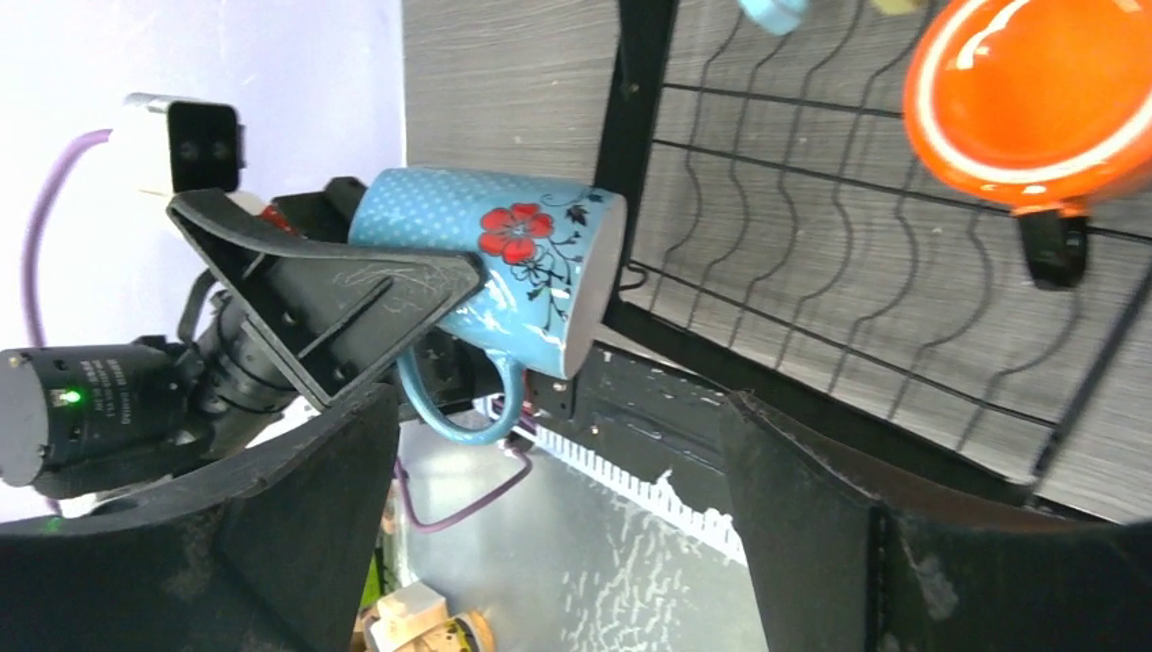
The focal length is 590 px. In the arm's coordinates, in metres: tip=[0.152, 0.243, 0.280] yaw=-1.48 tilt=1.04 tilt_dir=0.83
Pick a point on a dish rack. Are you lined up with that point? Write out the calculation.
Dish rack: at (826, 284)
Where the gripper would land if it went straight down: (913, 311)
Gap right in the picture ≈ -0.047 m
Gap up in the picture ≈ 0.010 m
Picture right, in the arm's axes = (cos(yaw), sin(yaw)) = (cos(-1.48), sin(-1.48)) = (0.091, -0.996)
Picture up, in the arm's axes = (-sin(yaw), cos(yaw)) = (0.996, 0.091)
Move = gap right · picture right + gap up · picture up = -0.047 · (0.091, -0.996) + 0.010 · (0.996, 0.091) = (0.006, 0.048) m
Target = tip + move = (0.152, 0.243) + (0.006, 0.048) = (0.158, 0.291) m
Distance to move = √(0.006² + 0.048²) = 0.048 m
Lined up (within 0.02 m)? 0.048 ≥ 0.02, so no
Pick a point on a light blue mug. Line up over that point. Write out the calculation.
Light blue mug: at (541, 224)
Where the gripper would land if it went straight down: (913, 311)
Gap right in the picture ≈ -0.065 m
Gap up in the picture ≈ 0.044 m
Picture right, in the arm's axes = (cos(yaw), sin(yaw)) = (cos(-1.48), sin(-1.48)) = (0.091, -0.996)
Picture up, in the arm's axes = (-sin(yaw), cos(yaw)) = (0.996, 0.091)
Move = gap right · picture right + gap up · picture up = -0.065 · (0.091, -0.996) + 0.044 · (0.996, 0.091) = (0.038, 0.069) m
Target = tip + move = (0.152, 0.243) + (0.038, 0.069) = (0.190, 0.312) m
Distance to move = √(0.038² + 0.069²) = 0.079 m
Lined up before the move (within 0.02 m)? 0.079 ≥ 0.02, so no
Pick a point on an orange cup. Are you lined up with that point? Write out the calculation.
Orange cup: at (1030, 74)
Where the gripper would land if it went straight down: (913, 311)
Gap right in the picture ≈ 0.057 m
Gap up in the picture ≈ 0.095 m
Picture right, in the arm's axes = (cos(yaw), sin(yaw)) = (cos(-1.48), sin(-1.48)) = (0.091, -0.996)
Picture up, in the arm's axes = (-sin(yaw), cos(yaw)) = (0.996, 0.091)
Move = gap right · picture right + gap up · picture up = 0.057 · (0.091, -0.996) + 0.095 · (0.996, 0.091) = (0.100, -0.048) m
Target = tip + move = (0.152, 0.243) + (0.100, -0.048) = (0.252, 0.195) m
Distance to move = √(0.100² + (-0.048)²) = 0.111 m
Lined up (within 0.02 m)? 0.111 ≥ 0.02, so no
